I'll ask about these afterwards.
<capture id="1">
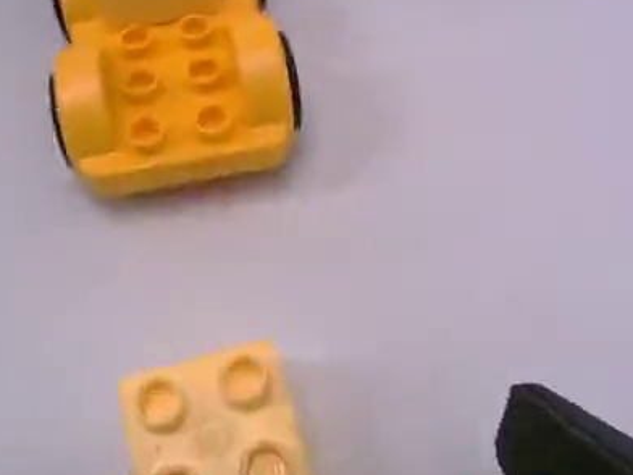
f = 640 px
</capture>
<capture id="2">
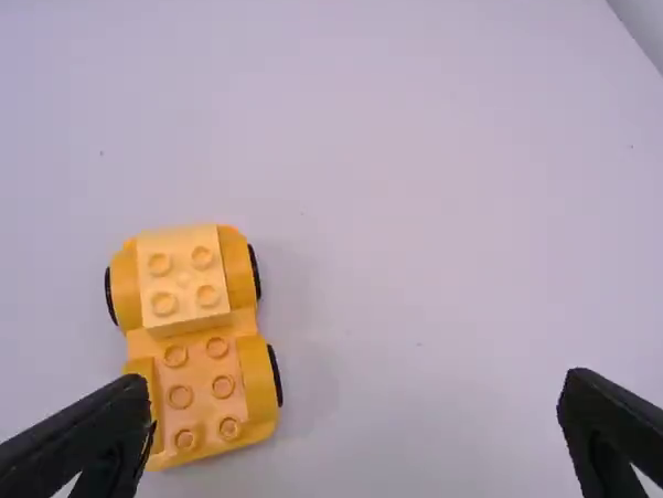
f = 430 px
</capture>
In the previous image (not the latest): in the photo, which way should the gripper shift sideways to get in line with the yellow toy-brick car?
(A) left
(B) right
(A)
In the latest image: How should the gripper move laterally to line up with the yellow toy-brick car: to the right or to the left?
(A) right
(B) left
(B)
